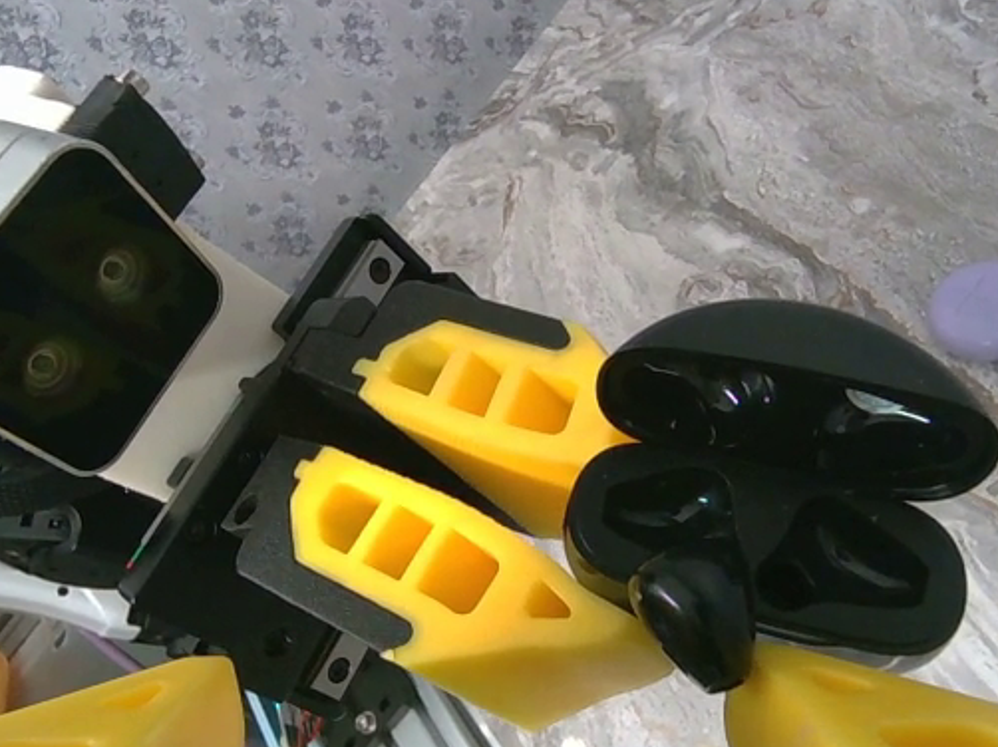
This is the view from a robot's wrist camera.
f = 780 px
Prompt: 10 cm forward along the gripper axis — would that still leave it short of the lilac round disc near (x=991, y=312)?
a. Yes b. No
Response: a. Yes

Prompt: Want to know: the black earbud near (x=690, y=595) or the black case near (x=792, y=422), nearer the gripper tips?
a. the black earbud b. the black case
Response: a. the black earbud

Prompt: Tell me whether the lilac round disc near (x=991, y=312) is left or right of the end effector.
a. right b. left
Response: a. right

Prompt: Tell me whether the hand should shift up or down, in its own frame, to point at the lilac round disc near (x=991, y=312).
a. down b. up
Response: a. down

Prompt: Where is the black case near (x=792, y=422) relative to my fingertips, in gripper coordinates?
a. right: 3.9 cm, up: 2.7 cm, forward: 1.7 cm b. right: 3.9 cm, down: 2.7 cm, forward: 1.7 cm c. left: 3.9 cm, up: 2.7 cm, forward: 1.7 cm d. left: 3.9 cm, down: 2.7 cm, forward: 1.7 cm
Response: a. right: 3.9 cm, up: 2.7 cm, forward: 1.7 cm

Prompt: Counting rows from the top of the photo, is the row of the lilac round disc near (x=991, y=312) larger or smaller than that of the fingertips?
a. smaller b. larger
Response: a. smaller

